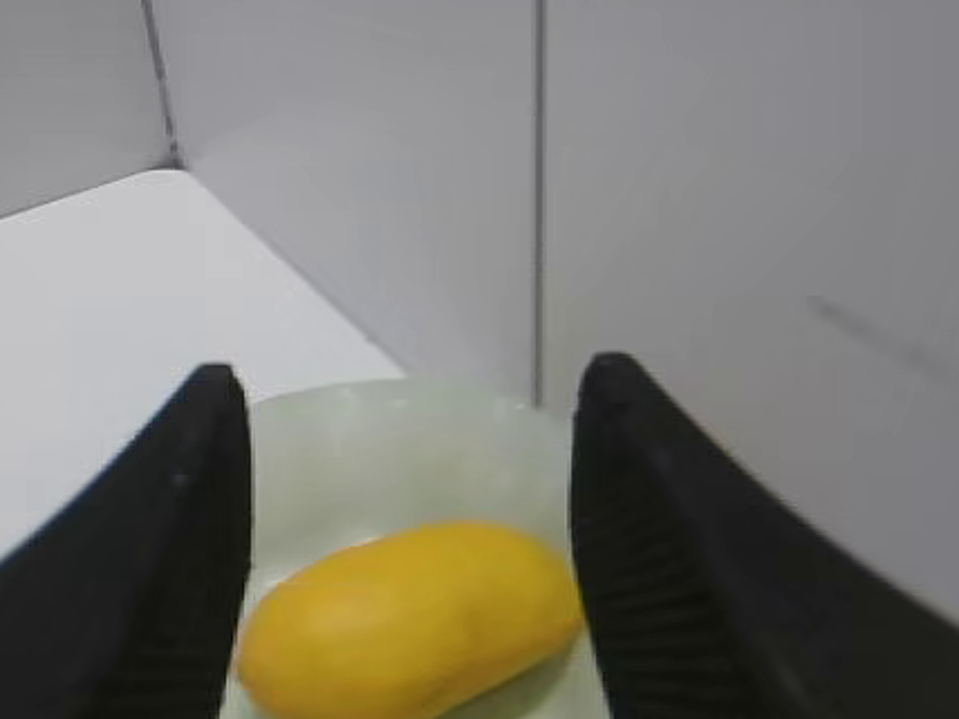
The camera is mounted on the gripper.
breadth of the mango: 6.2 cm
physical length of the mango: 11.4 cm
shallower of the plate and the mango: The mango
